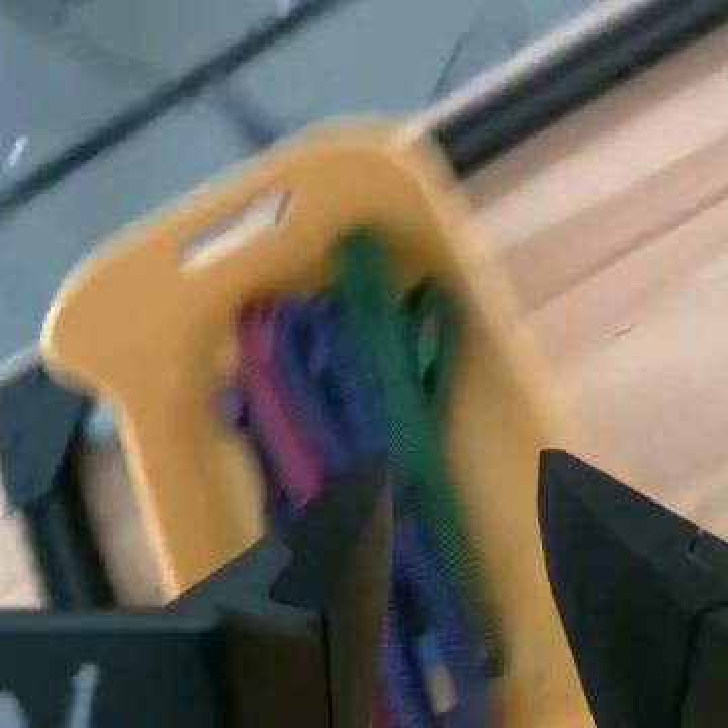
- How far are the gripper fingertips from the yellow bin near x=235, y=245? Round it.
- approx 17cm
